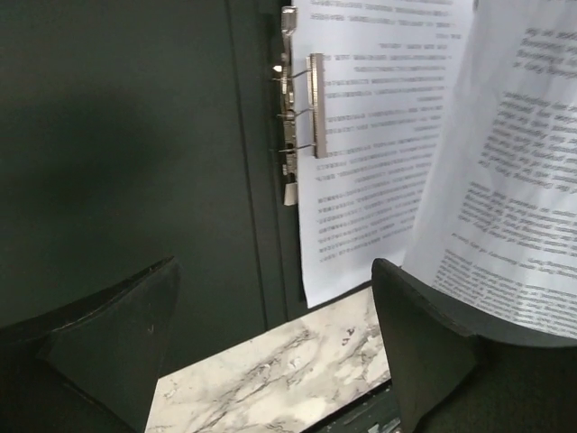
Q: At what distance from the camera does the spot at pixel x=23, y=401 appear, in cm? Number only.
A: 6
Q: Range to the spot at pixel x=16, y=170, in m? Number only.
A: 0.18
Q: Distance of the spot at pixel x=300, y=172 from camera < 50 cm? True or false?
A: true
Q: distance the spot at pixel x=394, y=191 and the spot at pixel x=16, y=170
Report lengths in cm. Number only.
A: 28
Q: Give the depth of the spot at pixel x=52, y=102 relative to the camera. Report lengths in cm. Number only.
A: 18
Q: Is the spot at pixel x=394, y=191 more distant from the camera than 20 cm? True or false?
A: true
